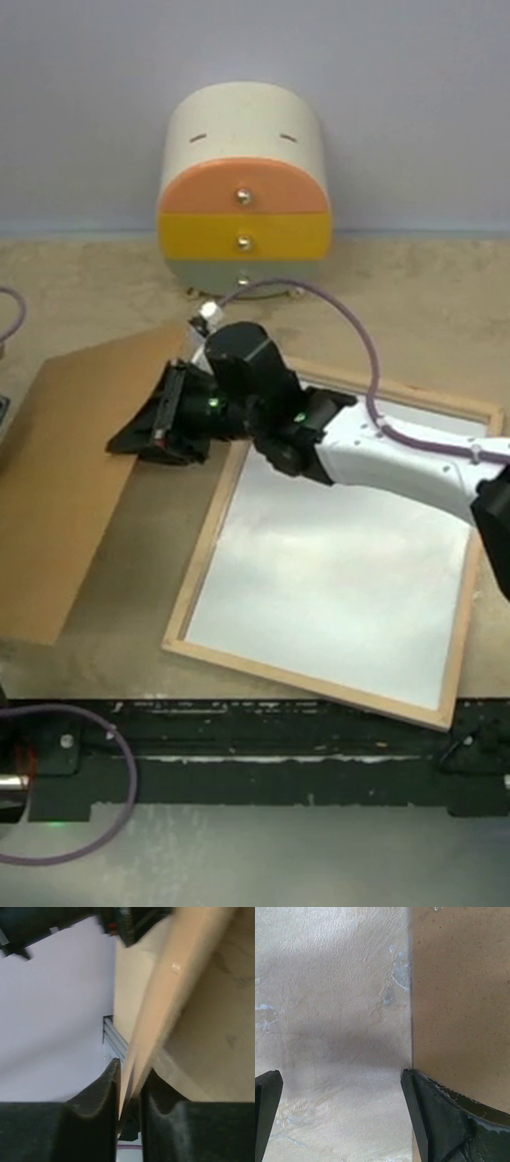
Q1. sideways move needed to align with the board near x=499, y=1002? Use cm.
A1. 9.0 right

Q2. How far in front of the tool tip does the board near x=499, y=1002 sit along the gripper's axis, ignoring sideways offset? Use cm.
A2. 2.0

